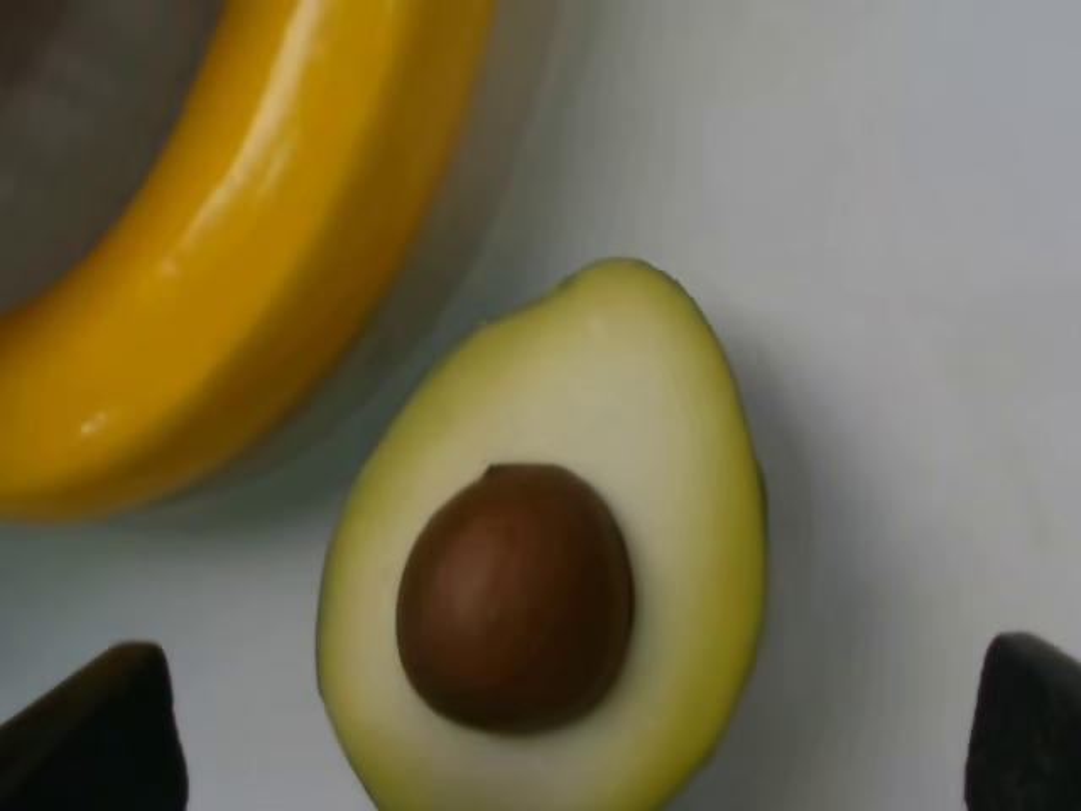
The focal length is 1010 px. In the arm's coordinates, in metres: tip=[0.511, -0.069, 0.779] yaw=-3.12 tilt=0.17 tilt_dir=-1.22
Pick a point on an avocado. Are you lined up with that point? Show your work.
Avocado: at (548, 568)
Going straight down, the gripper lands at: (577, 643)
Offset right in the image ~ -0.004 m
Offset up in the image ~ 0.009 m
Image right, in the arm's axes = (cos(yaw), sin(yaw)) = (cos(-3.12), sin(-3.12)) = (-1.000, -0.022)
Image up, in the arm's axes = (-sin(yaw), cos(yaw)) = (0.022, -1.000)
Move = offset right * image right + offset up * image up = -0.004 * (-1.000, -0.022) + 0.009 * (0.022, -1.000) = (0.004, -0.009) m
Target = tip + move = (0.511, -0.069) + (0.004, -0.009) = (0.515, -0.078) m
Length of the move = sqrt(0.004**2 + (-0.009)**2) = 0.010 m
Lined up (within 0.02 m)? 0.010 < 0.02, so yes
